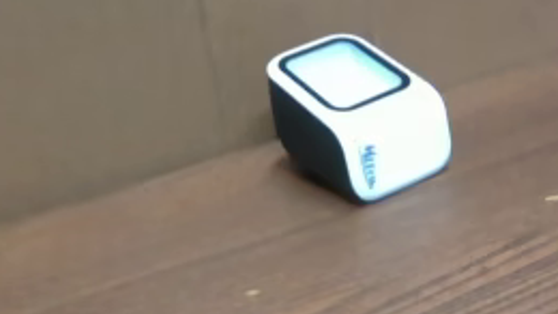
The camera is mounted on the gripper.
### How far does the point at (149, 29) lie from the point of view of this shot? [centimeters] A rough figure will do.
approximately 60 cm

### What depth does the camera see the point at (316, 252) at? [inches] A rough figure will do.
approximately 19 in

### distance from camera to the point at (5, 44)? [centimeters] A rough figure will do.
approximately 57 cm

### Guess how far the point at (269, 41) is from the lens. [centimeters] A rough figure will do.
approximately 64 cm

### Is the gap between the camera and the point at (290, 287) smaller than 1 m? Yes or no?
yes

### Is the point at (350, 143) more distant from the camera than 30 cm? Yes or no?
yes

